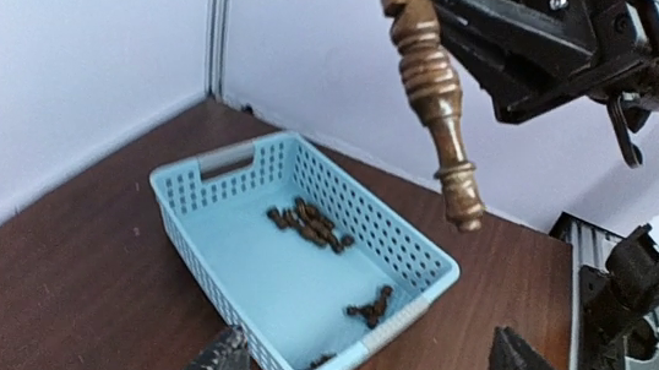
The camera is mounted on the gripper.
Would a move to the left bring the gripper in line with the blue basket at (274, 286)? (Y/N) Answer: Y.
